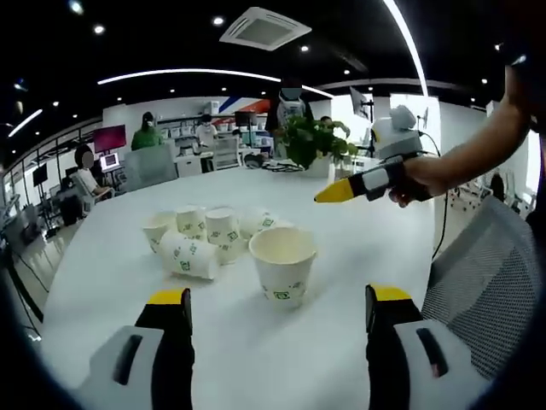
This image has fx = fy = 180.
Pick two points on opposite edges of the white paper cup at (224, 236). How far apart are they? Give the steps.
Actual size ≈ 9.3 cm
Edge pixels: (215, 208), (232, 261)
Size in pixels = √((232 - 215)² + (261 - 208)²) = 56 px
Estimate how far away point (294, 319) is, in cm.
18.6
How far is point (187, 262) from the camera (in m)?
0.223
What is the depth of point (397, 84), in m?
3.607
